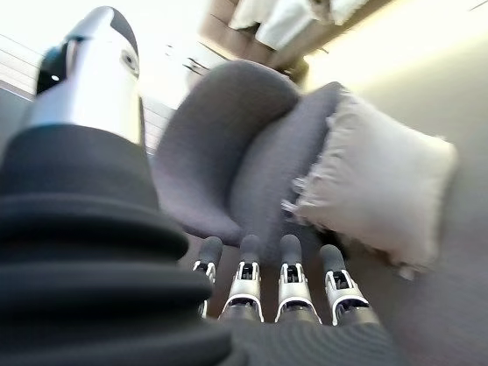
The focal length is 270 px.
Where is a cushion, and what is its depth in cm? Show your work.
Position in the image: (374, 188)
Opposite edges: (357, 238), (409, 128)
Apparent span = sqrt((409 - 357)^2 + (238 - 128)^2) = 122 px
True span ≈ 33.2 cm
Depth = focal length * true span / apparent span = 270 * 33.2 / 122 = 73.5 cm
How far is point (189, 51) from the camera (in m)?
2.164
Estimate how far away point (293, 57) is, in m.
1.898
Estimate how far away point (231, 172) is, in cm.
130.2
